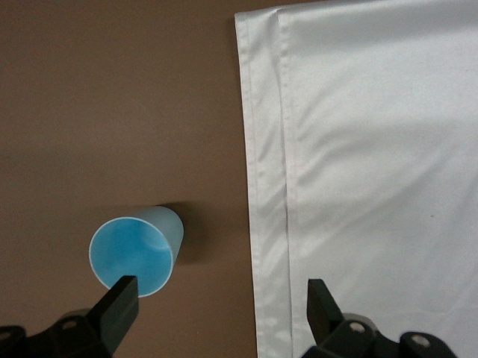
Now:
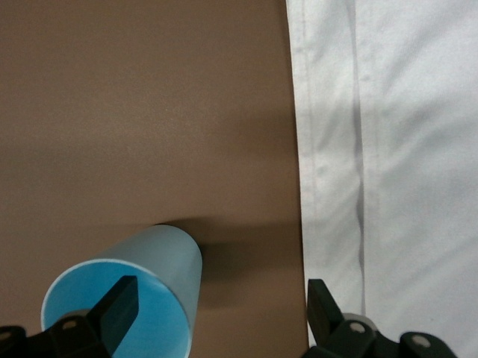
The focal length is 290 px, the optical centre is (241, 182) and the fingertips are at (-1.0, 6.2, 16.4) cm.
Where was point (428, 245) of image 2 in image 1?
[329, 224]
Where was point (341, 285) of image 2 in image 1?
[274, 250]
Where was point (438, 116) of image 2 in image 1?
[332, 142]
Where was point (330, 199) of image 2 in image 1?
[266, 192]
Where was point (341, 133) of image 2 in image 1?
[273, 150]
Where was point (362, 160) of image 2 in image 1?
[285, 168]
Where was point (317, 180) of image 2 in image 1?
[258, 180]
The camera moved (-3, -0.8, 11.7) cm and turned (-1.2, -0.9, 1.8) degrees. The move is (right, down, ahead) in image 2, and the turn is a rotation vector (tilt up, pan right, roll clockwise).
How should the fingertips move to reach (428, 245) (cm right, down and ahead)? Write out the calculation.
In image 1: (329, 224)
Lens distortion: small
With the camera's turn undone = (329, 224) rotated by (1.2, 0.9, -1.8) degrees = (335, 215)
Disparity in x = 335 − 428 = -93 px
Pixels from centre = 335 − 241 = 94 px
Depth = (focal length × move right − pixels from centre × move ahead) ÷ disparity = (290 × (-3) − 94 × 11.7) ÷ (-93) = (-870 − 1099.8) ÷ (-93) = -1969.8 ÷ (-93) = 21.2 cm
Right of the camera ≈ 13.8 cm
Down from the camera ≈ 4.7 cm
Offset = (right, down, depth) − fingertips = (13.8, 4.7, 21.2) − (-1.0, 6.2, 16.4) = (14.8, -1.5, 4.8) cm
Between the fingers? no
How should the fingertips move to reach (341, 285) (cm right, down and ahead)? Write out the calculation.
In image 1: (274, 250)
Lens distortion: small
With the camera's turn undone = (274, 250) rotated by (1.2, 0.9, -1.8) degrees = (280, 243)
Disparity in x = 280 − 341 = -61 px
Pixels from centre = 280 − 241 = 39 px
Depth = (focal length × move right − pixels from centre × move ahead) ÷ disparity = (290 × (-3) − 39 × 11.7) ÷ (-61) = (-870 − 456.3) ÷ (-61) = -1326.3 ÷ (-61) = 21.7 cm
Right of the camera = (x − centre x) × depth ÷ focal length = (341 − 241) × 21.7 ÷ 290 = 7.5 cm
Down from the camera = (y − centre y) × depth ÷ focal length = (285 − 182) × 21.7 ÷ 290 = 7.7 cm
Offset = (right, down, depth) − fingertips = (7.5, 7.7, 21.7) − (-1.0, 6.2, 16.4) = (8.5, 1.5, 5.3) cm
Between the fingers? no
